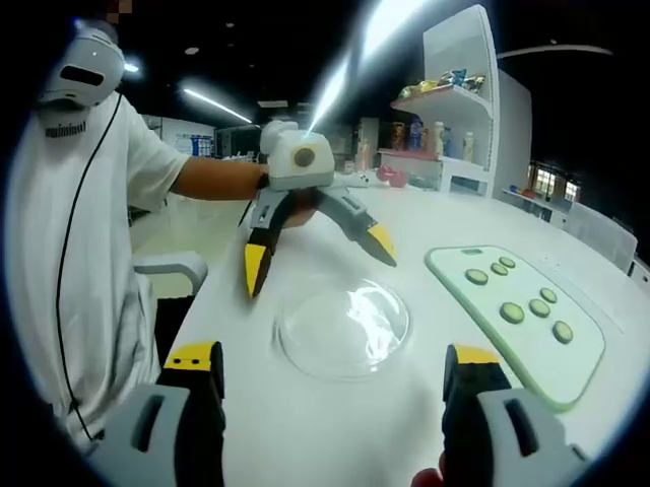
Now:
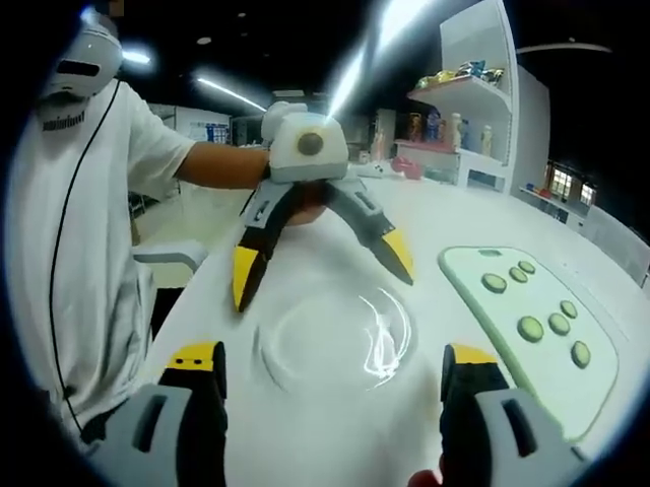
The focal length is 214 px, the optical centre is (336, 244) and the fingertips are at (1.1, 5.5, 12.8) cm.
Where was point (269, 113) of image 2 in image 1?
[266, 130]
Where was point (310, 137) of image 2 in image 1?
[303, 151]
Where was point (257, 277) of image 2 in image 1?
[264, 271]
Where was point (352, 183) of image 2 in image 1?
[339, 188]
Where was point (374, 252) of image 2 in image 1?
[360, 243]
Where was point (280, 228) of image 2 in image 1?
[279, 229]
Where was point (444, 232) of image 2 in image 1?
[429, 235]
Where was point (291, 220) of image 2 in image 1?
[287, 223]
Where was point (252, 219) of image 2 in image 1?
[257, 221]
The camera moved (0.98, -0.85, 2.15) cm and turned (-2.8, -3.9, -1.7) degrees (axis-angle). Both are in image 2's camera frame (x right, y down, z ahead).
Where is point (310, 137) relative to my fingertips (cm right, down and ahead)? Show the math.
Match in image 1: (303, 151)
Lens distortion: too large to triangulate
Depth ≈ 16.8 cm
Right of the camera ≈ -2.2 cm
Down from the camera ≈ -9.2 cm
Offset = (right, down, depth) - fingertips = (-2.2, -9.2, 16.8) - (1.1, 5.5, 12.8) = (-3.3, -14.7, 4.0) cm
Between the fingers? no
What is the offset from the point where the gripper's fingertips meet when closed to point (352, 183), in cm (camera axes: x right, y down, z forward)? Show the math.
Match in image 1: (339, 188)
Lens distortion: small
Without the rotation = (339, 188) rotated by (2.8, 3.9, 1.7) degrees = (356, 177)
Shift in y = 177 - 183 = -6 px, too small to triangulate
Depth ≈ 21.1 cm
Right of the camera ≈ 1.7 cm
Down from the camera ≈ -6.2 cm
Offset = (right, down, depth) - fingertips = (1.7, -6.2, 21.1) - (1.1, 5.5, 12.8) = (0.6, -11.7, 8.3) cm
Between the fingers? no
